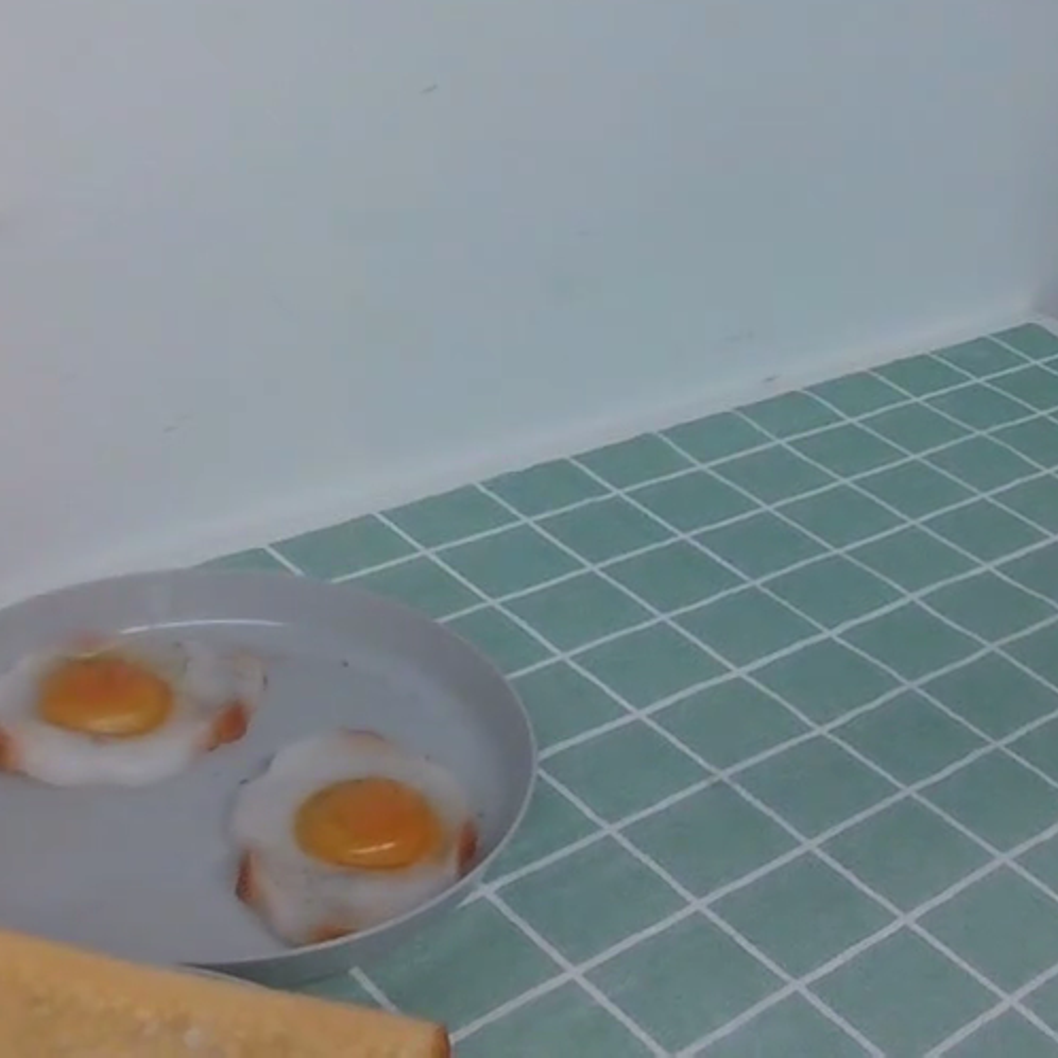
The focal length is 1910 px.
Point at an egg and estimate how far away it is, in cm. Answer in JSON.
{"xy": [351, 816], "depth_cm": 54.0}
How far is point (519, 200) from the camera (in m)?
0.711
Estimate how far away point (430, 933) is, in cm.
52.9
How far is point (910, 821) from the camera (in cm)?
61.5
